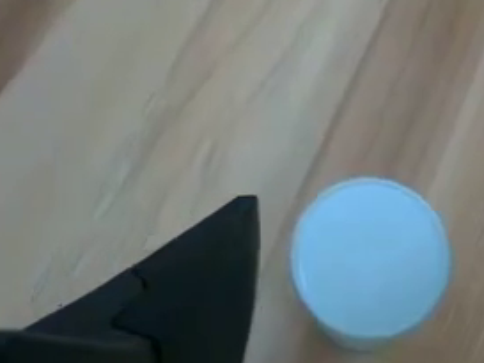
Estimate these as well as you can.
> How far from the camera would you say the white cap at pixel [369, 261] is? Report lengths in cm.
Estimated at 9.3 cm.
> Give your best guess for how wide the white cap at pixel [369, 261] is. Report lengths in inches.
The white cap at pixel [369, 261]: about 1.0 in.
